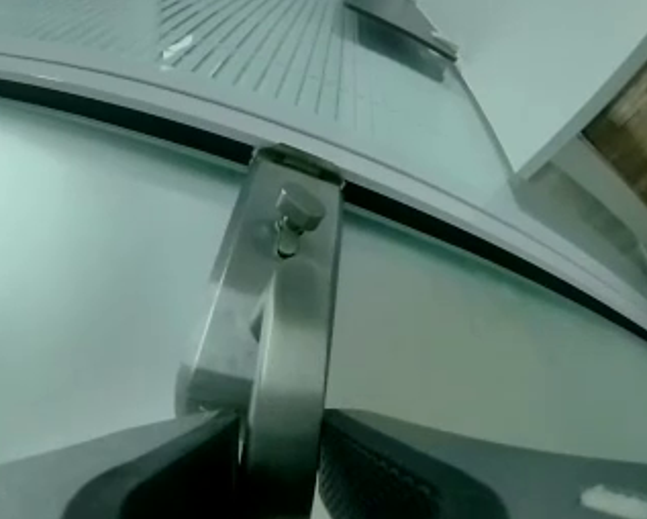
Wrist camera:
What's the z-distance of the surface at (x=162, y=90) from the camera (inches)? Round it. 8
the surface at (x=296, y=60) vs the surface at (x=452, y=397), which is further away surface at (x=296, y=60)
From the camera, how far is the surface at (x=425, y=297) (inches)? Round it. 9
How far away does the surface at (x=503, y=45) sit from the point where this was shot (inches)? Round it. 16
Can you see whether the surface at (x=131, y=272) or the surface at (x=331, y=468) is farther from the camera? surface at (x=131, y=272)
Could you work out the distance between the surface at (x=131, y=272) and the surface at (x=425, y=297) (inches)? Round it. 8
